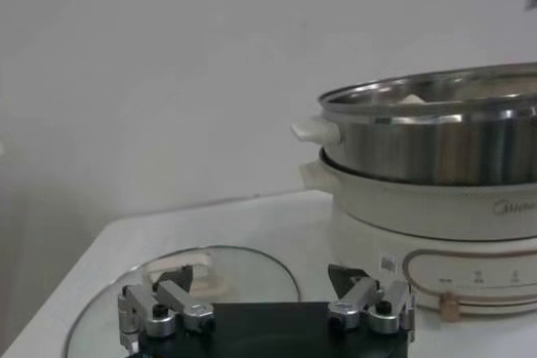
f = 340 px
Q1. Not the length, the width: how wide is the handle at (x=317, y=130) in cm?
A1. 5.3 centimeters

